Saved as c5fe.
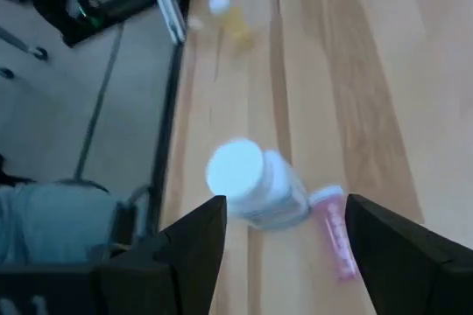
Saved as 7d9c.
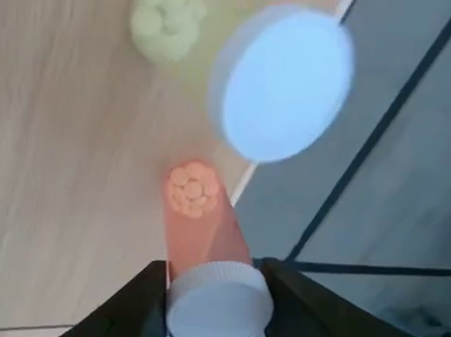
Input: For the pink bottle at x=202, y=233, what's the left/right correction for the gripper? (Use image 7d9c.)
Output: 0.003 metres to the left
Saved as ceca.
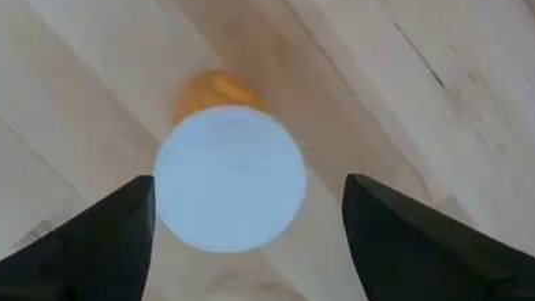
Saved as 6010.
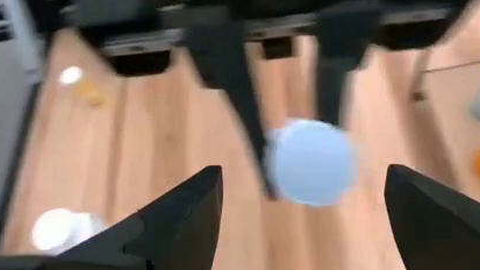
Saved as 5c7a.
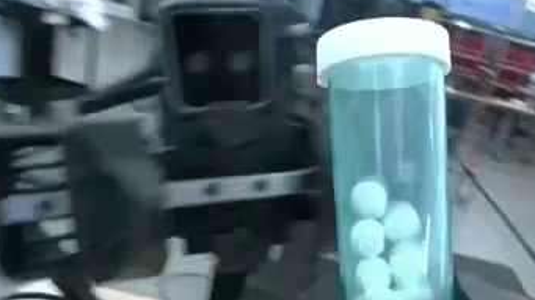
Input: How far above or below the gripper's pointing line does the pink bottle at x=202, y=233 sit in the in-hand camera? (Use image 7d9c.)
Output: 0.013 metres up
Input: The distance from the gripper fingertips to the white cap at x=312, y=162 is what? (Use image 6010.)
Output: 0.007 metres
